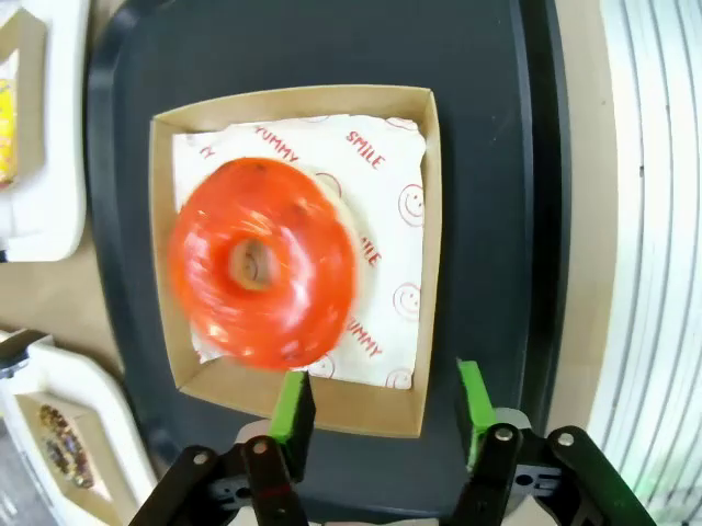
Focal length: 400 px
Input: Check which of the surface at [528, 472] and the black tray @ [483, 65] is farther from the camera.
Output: black tray @ [483, 65]
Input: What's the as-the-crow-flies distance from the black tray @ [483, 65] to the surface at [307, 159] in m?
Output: 0.09
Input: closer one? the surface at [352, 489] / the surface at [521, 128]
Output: surface at [521, 128]
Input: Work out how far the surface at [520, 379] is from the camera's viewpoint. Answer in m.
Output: 0.18
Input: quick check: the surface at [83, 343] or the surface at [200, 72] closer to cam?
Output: surface at [200, 72]
